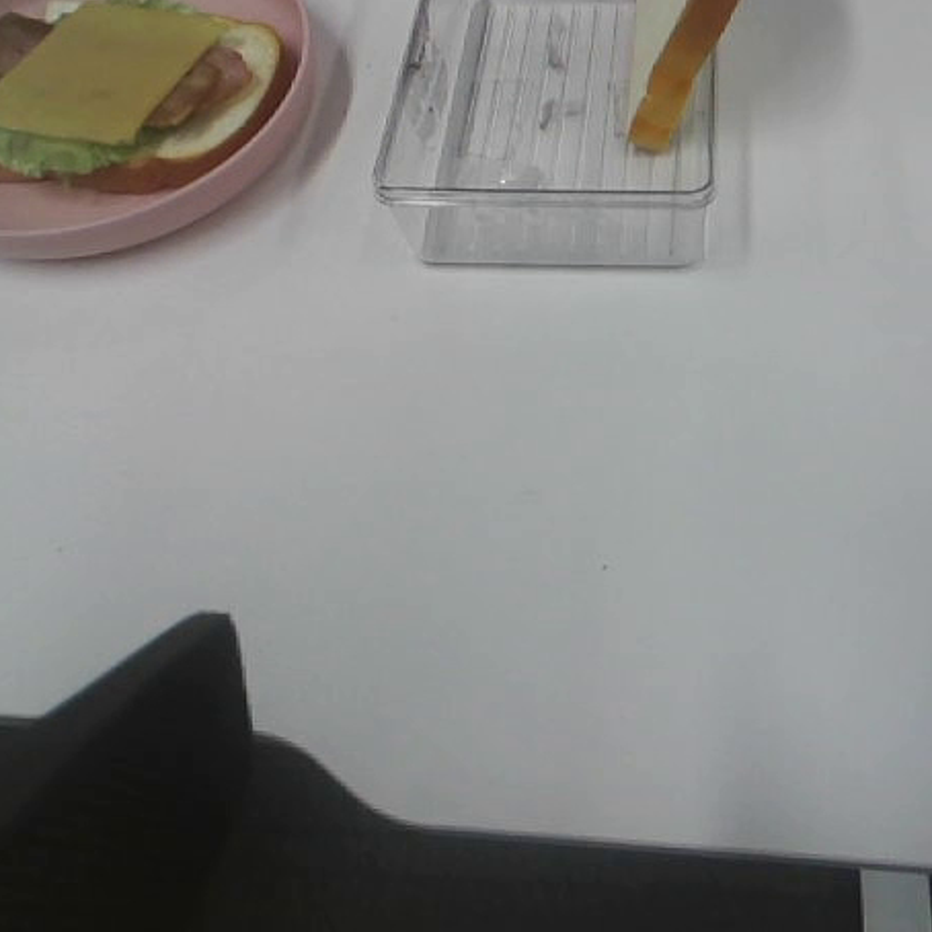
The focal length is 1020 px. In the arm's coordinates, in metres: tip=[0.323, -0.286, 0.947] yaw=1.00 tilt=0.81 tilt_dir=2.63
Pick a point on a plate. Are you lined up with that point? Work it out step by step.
Plate: pixel (9, 218)
Spot straight below the gripper: (630, 807)
Error right in the image ~ -0.266 m
Error up in the image ~ 0.243 m
Image right, in the arm's axes = (cos(yaw), sin(yaw)) = (cos(1.00), sin(1.00)) = (0.540, 0.841)
Image up, in the arm's axes = (-sin(yaw), cos(yaw)) = (-0.841, 0.540)
Move = error right * image right + error up * image up = -0.266 * (0.540, 0.841) + 0.243 * (-0.841, 0.540) = (-0.348, -0.092) m
Goal = tip + move = (0.323, -0.286) + (-0.348, -0.092) = (-0.025, -0.378) m
Distance to move = sqrt((-0.348)**2 + (-0.092)**2) = 0.360 m
Lined up (within 0.02 m)? 0.360 >= 0.02, so no
